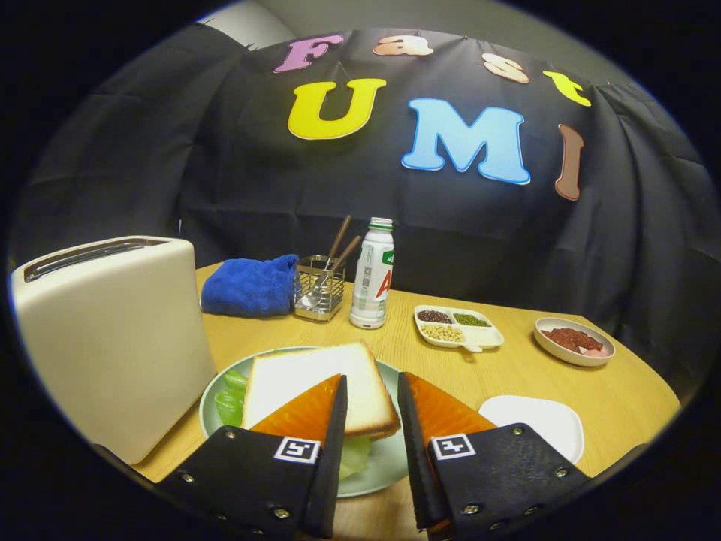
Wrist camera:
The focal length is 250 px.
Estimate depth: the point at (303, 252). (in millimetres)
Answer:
712 millimetres or so.
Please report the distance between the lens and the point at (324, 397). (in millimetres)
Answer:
Roughly 112 millimetres.
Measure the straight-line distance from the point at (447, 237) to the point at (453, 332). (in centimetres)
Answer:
The distance is about 33.4 centimetres.
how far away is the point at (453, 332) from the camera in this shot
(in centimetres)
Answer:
It's roughly 39.1 centimetres from the lens.
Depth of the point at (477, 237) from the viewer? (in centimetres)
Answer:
61.1 centimetres or so.
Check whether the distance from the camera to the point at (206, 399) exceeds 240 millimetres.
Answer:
no
